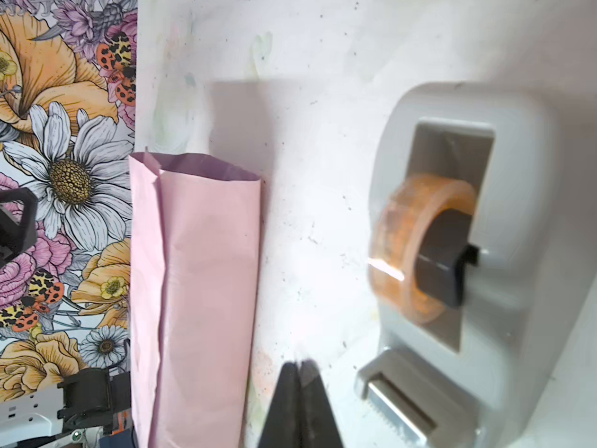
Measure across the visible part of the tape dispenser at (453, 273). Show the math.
True size ≈ 7.0 cm
Endpoints: (367, 265), (590, 288)
Size in the image = sqrt((590 - 367)^2 + (288 - 265)^2) = 224 px
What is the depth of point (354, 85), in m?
0.182
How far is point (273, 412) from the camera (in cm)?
7.2
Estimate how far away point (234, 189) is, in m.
0.233
